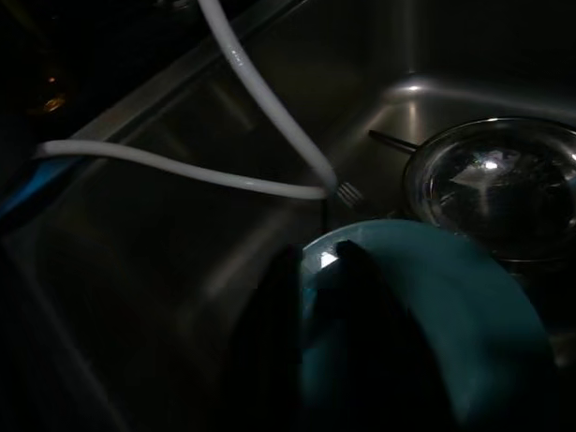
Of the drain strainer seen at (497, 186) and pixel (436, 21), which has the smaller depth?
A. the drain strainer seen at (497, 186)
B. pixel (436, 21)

A.

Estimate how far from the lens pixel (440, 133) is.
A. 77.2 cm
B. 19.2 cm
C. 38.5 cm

C.

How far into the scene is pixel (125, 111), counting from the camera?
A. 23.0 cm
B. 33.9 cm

B.

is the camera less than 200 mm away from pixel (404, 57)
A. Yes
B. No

B.

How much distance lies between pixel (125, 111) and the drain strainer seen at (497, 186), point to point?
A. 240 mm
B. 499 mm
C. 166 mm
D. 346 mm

D.

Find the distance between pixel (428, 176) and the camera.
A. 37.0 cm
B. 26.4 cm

A.

